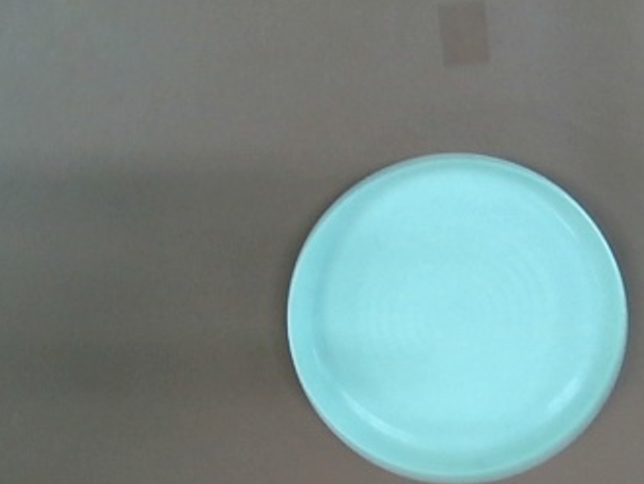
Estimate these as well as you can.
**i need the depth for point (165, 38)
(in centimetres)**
Estimated at 41 cm.

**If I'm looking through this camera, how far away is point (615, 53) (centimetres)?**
About 38 cm.

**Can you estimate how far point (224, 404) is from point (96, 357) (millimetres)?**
approx 78 mm

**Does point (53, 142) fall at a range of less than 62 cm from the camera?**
Yes.

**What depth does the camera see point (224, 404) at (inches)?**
18 in or so.

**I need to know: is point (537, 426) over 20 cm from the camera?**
Yes.

